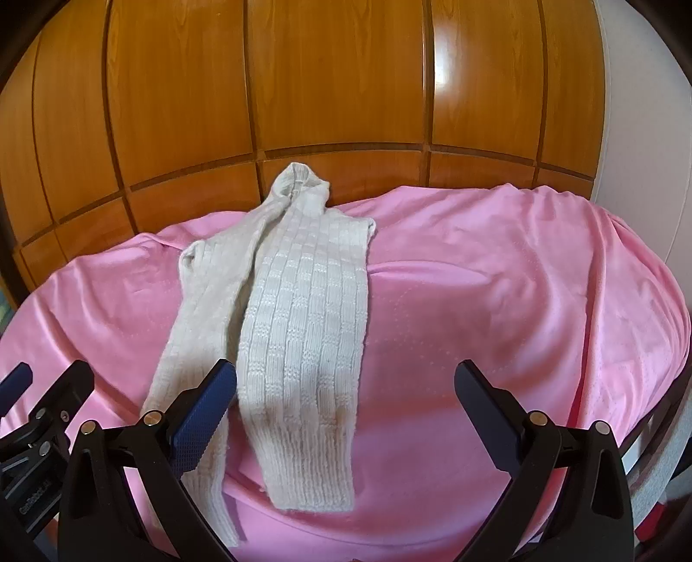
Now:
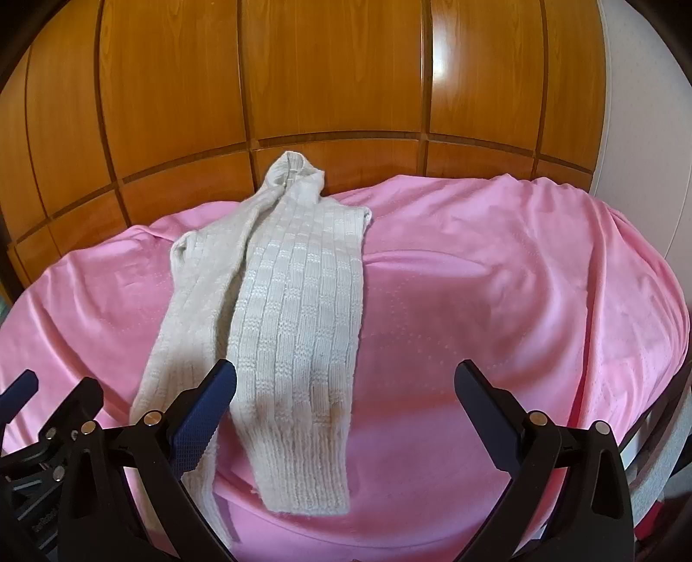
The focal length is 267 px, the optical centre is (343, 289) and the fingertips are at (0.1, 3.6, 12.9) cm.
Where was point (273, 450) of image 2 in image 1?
[281, 450]
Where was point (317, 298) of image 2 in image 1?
[323, 306]
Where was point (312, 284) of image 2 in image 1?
[319, 293]
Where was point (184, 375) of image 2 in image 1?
[195, 379]
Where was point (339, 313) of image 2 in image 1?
[344, 321]
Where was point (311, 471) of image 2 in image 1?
[318, 469]
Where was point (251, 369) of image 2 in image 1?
[261, 373]
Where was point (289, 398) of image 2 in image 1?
[297, 401]
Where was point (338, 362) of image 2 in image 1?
[344, 367]
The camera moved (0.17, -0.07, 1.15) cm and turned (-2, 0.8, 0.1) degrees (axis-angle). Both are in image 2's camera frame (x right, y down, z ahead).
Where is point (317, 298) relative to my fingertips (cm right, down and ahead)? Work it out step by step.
Same point in image 1: (323, 306)
Lens distortion: small
Corrected for the turn = (323, 306) rotated by (2, -0.8, -0.1) degrees = (319, 297)
Parallax in x = 319 - 317 = 2 px, too small to triangulate
Estimated depth ≈ 25.6 cm
Right of the camera = (x - centre x) · depth / focal length = (317 - 343) · 25.6 / 267 = -2.5 cm
Down from the camera = (y - centre y) · depth / focal length = (298 - 289) · 25.6 / 267 = 0.9 cm
From the fingertips = (right, down, depth) - fingertips = (-2.5, 0.9, 25.6) - (0.1, 3.6, 12.9) = (-2.6, -2.7, 12.7) cm
Is that point where the fingertips would close? no
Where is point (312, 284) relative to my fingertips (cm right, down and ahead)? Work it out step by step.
Same point in image 1: (319, 293)
Lens distortion: small
Corrected for the turn = (319, 293) rotated by (2, -0.8, -0.1) degrees = (315, 284)
Parallax in x = 315 - 312 = 3 px, too small to triangulate
Estimated depth ≈ 26.6 cm
Right of the camera = (x - centre x) · depth / focal length = (312 - 343) · 26.6 / 267 = -3.1 cm
Down from the camera = (y - centre y) · depth / focal length = (284 - 289) · 26.6 / 267 = -0.5 cm
From the fingertips = (right, down, depth) - fingertips = (-3.1, -0.5, 26.6) - (0.1, 3.6, 12.9) = (-3.2, -4.1, 13.7) cm
Is that point where the fingertips would close? no
